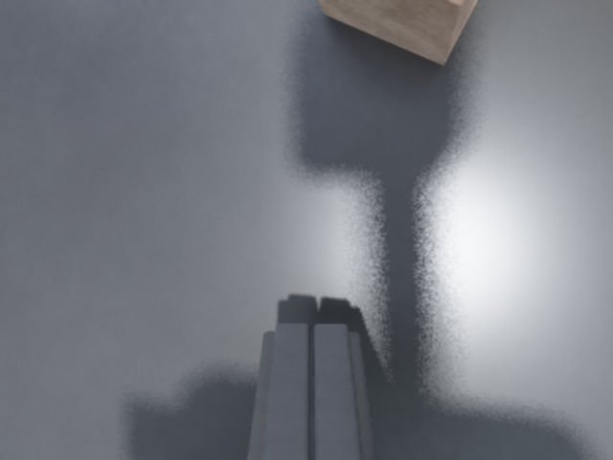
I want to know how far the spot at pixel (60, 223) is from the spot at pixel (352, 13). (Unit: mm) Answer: 103 millimeters
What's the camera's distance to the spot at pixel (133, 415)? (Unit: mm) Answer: 125 millimeters
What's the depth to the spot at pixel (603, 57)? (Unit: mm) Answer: 87 millimeters
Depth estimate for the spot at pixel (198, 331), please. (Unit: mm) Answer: 117 millimeters
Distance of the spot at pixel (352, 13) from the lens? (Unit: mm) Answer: 90 millimeters
